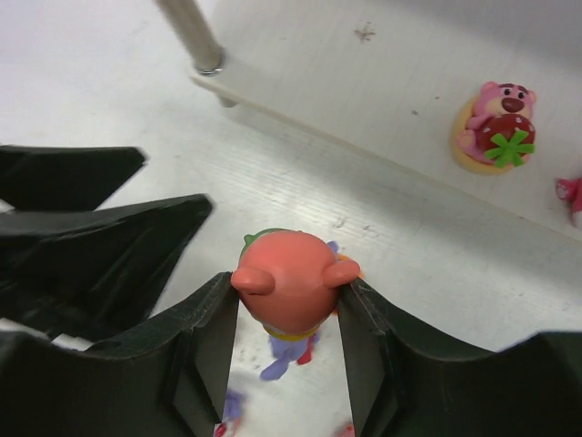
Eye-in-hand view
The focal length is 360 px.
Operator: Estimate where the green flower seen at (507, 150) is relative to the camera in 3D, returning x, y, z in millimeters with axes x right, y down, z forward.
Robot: 130, -40, 211
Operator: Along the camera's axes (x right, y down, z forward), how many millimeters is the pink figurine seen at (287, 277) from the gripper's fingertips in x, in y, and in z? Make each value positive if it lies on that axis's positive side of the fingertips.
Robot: 2, 2, -25
